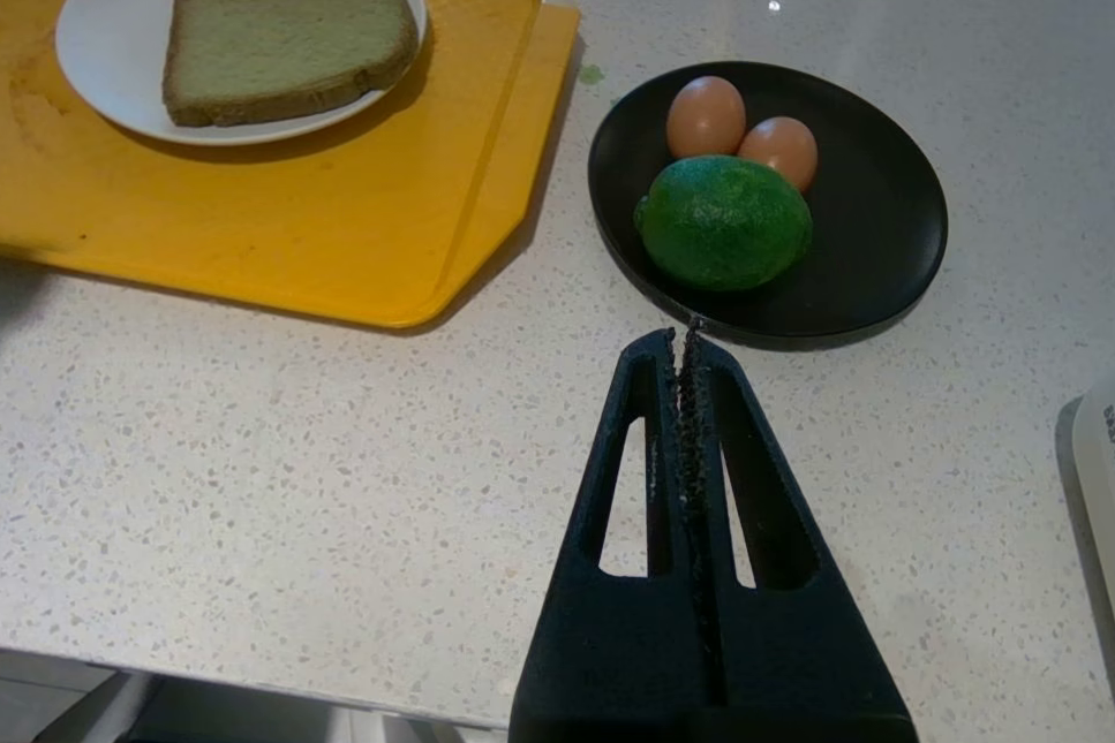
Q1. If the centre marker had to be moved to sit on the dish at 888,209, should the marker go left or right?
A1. right

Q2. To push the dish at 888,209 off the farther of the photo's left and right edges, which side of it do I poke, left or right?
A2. right

